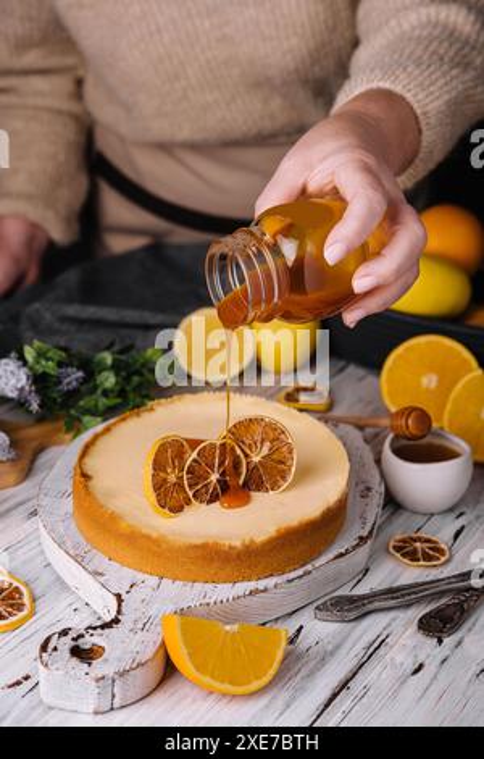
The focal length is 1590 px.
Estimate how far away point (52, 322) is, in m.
1.563
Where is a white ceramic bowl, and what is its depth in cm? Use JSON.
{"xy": [428, 477], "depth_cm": 126.9}
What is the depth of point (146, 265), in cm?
169.2
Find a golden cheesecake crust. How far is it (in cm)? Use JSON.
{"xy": [199, 551], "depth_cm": 114.8}
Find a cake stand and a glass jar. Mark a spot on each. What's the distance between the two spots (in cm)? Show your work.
Cake stand: pixel (146, 599), depth ≈ 114.7 cm
Glass jar: pixel (281, 267), depth ≈ 115.0 cm
Offset in the image plane ≈ 25.9 cm
Depth offset = 115.0 − 114.7 = 0.3 cm
Distance = √(offset in the image plane² + depth offset²) = √(25.9² + 0.3²) = 25.9 cm
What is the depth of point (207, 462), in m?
1.205
